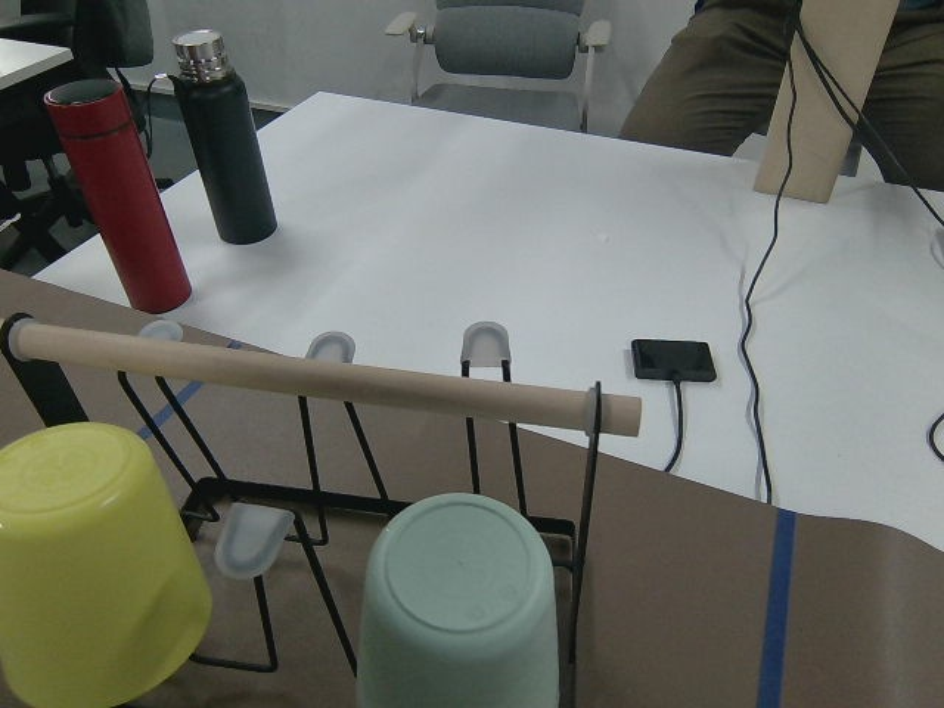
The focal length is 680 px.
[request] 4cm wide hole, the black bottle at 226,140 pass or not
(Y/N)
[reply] N
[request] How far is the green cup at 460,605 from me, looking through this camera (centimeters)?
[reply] 19.9cm
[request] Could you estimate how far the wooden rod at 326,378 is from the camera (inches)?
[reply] 9.5in
